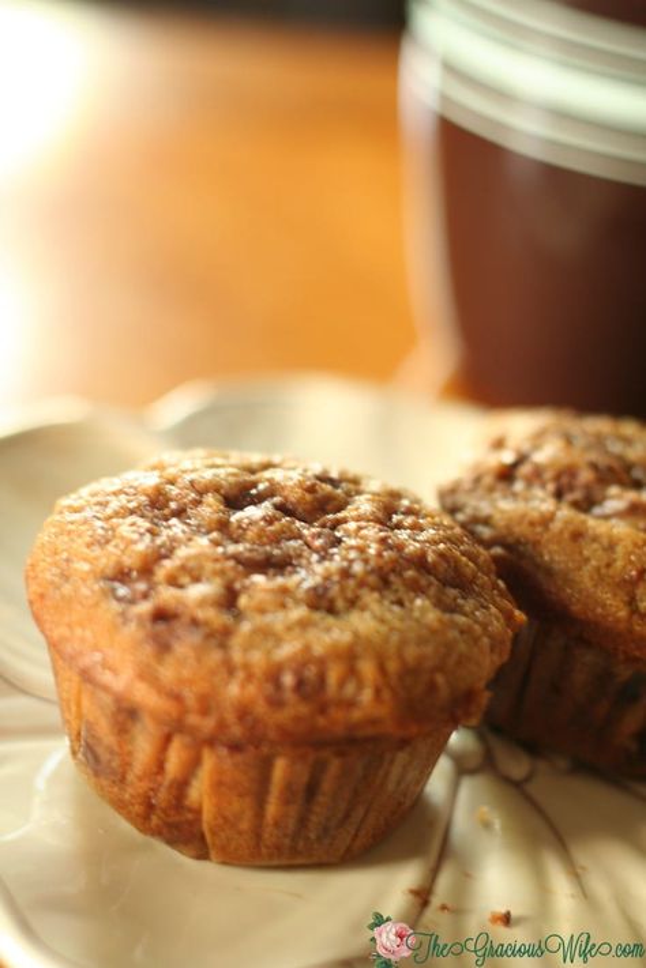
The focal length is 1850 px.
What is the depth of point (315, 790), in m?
0.285
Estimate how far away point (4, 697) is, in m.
0.310
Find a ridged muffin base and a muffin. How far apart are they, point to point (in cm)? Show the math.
Ridged muffin base: at (243, 784), depth ≈ 28.0 cm
Muffin: at (260, 651), depth ≈ 27.0 cm
Offset across the image ≈ 2.1 cm
Depth offset = 28.0 − 27.0 = 1.0 cm
Total distance = √(offset across the image² + depth offset²) = √(2.1² + 1.0²) = 2.3 cm
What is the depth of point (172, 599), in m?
0.275
